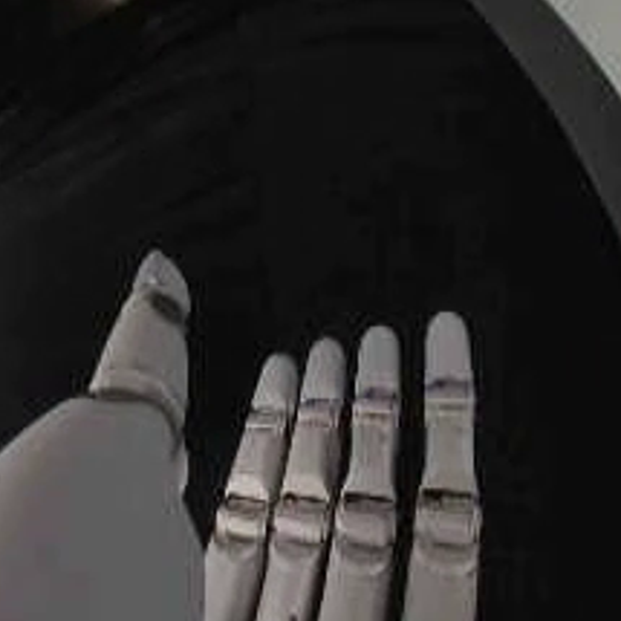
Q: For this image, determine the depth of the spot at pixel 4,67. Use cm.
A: Depth: 101.9 centimetres.
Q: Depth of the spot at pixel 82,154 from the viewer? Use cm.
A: 109.5 centimetres from the camera.
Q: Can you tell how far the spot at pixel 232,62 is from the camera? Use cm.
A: 103.7 centimetres or so.
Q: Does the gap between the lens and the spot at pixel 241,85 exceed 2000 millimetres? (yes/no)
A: No.
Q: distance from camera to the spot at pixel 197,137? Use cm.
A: 96.3 centimetres or so.
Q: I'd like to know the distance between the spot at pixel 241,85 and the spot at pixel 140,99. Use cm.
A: That's roughly 35.1 centimetres.
